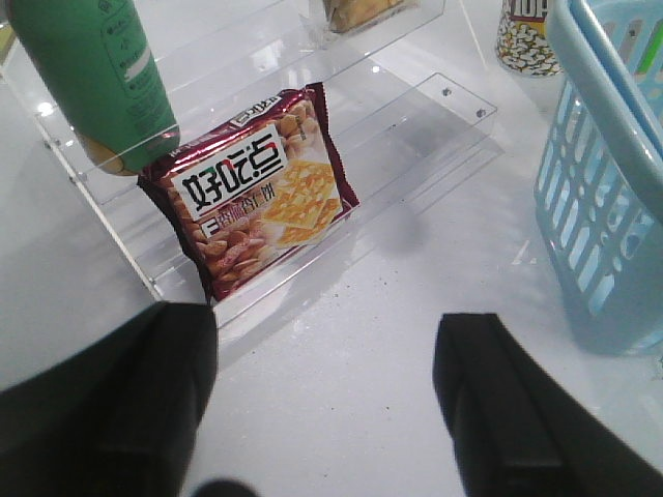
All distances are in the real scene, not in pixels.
1. Checking: how far is the spot at pixel [647, 77] from the spot at pixel [646, 139]?
about 18.6 cm
2. checking depth order, the spot at pixel [470, 182] or the spot at pixel [560, 246] nearer the camera?
the spot at pixel [560, 246]
3. Checking: how far is the spot at pixel [147, 456] from the spot at pixel [560, 246]?
about 37.9 cm
4. Along the camera's viewing axis, how much farther is the spot at pixel [646, 139] than the spot at pixel [147, 456]?
about 16.5 cm
5. Less than 20 cm from the camera: is that where the spot at pixel [647, 77] is? Reply YES or NO.
NO
6. Say the depth of the spot at pixel [215, 191].
about 34.0 cm
7. The spot at pixel [412, 443] is less than 45 cm from camera, true? Reply YES or NO.
YES
8. Calculate the distance from the spot at pixel [470, 182] to the spot at pixel [412, 443].
about 23.9 cm
